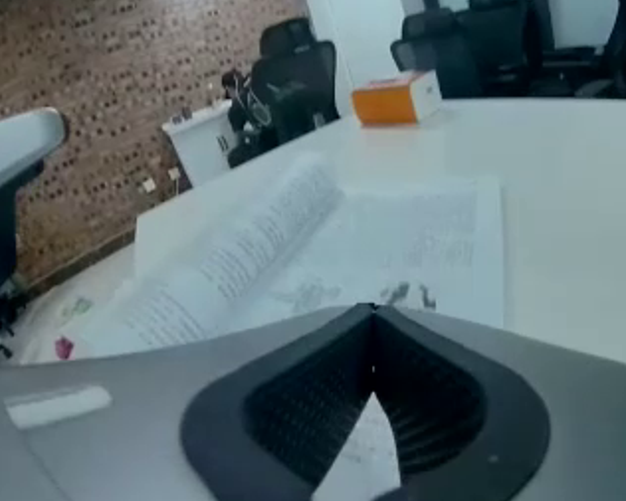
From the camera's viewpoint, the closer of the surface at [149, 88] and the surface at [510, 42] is the surface at [510, 42].
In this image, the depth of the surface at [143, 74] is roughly 7 feet.
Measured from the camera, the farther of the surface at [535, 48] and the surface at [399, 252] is the surface at [535, 48].
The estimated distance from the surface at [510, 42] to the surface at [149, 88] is 9 feet.
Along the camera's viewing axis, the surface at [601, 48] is 3 feet out.
